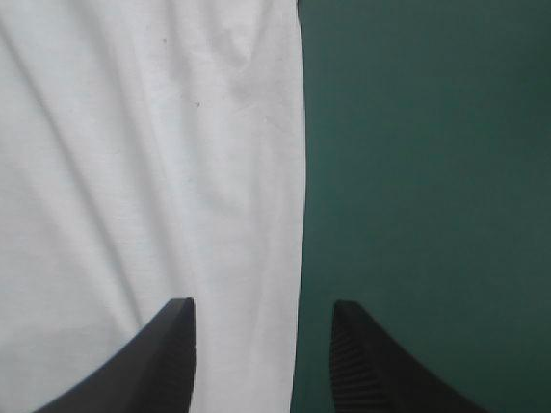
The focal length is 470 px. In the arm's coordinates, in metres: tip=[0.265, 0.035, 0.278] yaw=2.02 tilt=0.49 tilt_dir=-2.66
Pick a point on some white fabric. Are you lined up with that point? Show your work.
White fabric: at (127, 134)
Going straight down, the gripper lands at: (264, 293)
Offset right in the picture ≈ -0.090 m
Offset up in the picture ≈ 0.102 m
Picture right, in the arm's axes = (cos(yaw), sin(yaw)) = (cos(2.02), sin(2.02)) = (-0.434, 0.901)
Picture up, in the arm's axes = (-sin(yaw), cos(yaw)) = (-0.901, -0.434)
Move = offset right × picture right + offset up × picture up = -0.090 × (-0.434, 0.901) + 0.102 × (-0.901, -0.434) = (-0.053, -0.125) m
New position = tip + move = (0.265, 0.035) + (-0.053, -0.125) = (0.212, -0.090) m
Distance to move = √((-0.053)² + (-0.125)²) = 0.136 m
Lined up (within 0.02 m)? 0.136 ≥ 0.02, so no
